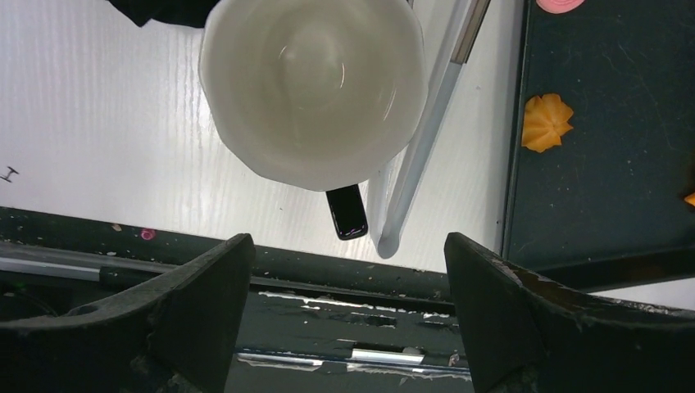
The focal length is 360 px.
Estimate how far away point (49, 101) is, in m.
0.216
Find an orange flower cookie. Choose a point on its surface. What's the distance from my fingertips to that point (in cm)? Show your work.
Where the fingertips would meet: at (348, 242), depth ≈ 14.9 cm
Orange flower cookie: at (548, 114), depth ≈ 25.6 cm
Forward = object depth - fingertip depth = 25.6 - 14.9 = 10.7 cm
Right of the fingertips ≈ 14.5 cm
Down from the fingertips ≈ -8.0 cm
Distance = √(forward² + right² + down²) = √(10.7² + 14.5² + (-8.0)²) = 19.7 cm
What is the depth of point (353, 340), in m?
0.314
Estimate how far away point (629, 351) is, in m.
0.051
